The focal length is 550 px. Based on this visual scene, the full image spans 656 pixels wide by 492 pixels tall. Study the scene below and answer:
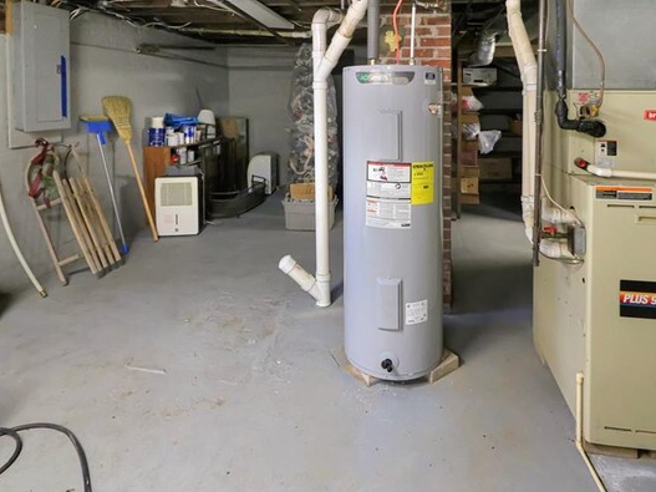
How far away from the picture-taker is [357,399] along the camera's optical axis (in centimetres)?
257

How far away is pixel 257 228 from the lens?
6.11 m

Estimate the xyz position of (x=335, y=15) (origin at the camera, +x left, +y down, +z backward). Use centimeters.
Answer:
(-5, -149, -352)

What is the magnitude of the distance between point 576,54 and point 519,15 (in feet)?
1.64

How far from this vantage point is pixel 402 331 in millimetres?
2601

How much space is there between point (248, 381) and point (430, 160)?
139 cm

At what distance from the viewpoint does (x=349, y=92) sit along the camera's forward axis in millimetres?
2542

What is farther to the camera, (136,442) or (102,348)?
(102,348)

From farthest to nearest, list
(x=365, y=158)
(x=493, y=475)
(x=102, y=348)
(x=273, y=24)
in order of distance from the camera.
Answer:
(x=273, y=24) → (x=102, y=348) → (x=365, y=158) → (x=493, y=475)

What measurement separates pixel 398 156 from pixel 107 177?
3.65m

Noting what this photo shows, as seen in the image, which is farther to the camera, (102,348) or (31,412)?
(102,348)

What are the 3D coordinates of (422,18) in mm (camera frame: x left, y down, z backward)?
(-583, -1409, -3393)

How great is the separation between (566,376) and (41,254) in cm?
383

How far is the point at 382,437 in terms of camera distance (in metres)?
2.28

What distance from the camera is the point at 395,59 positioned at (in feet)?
11.1

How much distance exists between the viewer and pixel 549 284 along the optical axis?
266 centimetres

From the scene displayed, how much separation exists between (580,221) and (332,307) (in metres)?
1.93

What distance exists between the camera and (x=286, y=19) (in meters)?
5.37

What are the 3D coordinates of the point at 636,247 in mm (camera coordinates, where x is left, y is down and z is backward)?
(-1128, 4, -2049)

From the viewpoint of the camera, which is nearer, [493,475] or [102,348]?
[493,475]

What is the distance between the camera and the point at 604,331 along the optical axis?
212cm

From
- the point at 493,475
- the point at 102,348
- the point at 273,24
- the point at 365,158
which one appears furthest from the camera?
the point at 273,24

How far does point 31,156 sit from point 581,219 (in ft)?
12.5
